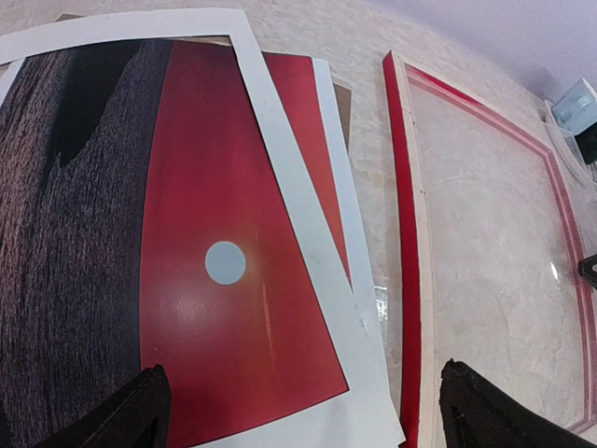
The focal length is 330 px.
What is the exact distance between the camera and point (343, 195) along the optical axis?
9.35 inches

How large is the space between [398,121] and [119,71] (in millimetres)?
245

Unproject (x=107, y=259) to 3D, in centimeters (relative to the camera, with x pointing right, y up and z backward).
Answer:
(-10.9, -2.0, -16.5)

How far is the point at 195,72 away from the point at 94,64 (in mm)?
87

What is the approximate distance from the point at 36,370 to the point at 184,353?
3.45 inches

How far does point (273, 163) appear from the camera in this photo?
0.227 meters

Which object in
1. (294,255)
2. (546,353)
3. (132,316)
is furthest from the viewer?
(546,353)

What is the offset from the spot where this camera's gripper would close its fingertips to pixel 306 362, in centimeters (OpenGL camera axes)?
(0.3, -2.9, -8.6)

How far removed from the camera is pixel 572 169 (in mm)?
449

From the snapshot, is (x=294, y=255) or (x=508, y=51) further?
(x=508, y=51)

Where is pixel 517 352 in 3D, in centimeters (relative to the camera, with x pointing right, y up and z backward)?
(20.5, -12.0, -24.8)

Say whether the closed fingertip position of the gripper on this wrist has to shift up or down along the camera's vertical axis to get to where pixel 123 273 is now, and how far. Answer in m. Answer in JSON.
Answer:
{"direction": "up", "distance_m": 0.023}

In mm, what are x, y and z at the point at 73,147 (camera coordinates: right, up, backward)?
(-152, 52, -181)

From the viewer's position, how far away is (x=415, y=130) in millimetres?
277

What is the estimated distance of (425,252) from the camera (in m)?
0.225

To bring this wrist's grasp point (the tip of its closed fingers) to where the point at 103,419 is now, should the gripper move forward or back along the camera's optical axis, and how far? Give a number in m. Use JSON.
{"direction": "back", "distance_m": 0.034}

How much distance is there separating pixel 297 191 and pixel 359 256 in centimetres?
6.1

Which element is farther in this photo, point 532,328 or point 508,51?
point 508,51

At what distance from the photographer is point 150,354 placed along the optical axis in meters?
0.155

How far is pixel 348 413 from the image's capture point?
174mm

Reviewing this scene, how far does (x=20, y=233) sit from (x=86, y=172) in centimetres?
5.9

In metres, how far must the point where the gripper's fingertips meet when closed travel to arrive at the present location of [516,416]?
0.063

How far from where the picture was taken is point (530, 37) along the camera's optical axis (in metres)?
0.438

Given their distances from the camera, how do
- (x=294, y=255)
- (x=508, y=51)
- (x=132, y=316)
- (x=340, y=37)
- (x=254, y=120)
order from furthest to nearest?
(x=508, y=51)
(x=340, y=37)
(x=254, y=120)
(x=294, y=255)
(x=132, y=316)

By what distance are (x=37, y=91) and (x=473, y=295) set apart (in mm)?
395

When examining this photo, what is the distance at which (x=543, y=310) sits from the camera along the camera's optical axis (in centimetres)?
28.5

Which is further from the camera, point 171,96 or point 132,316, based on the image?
point 171,96
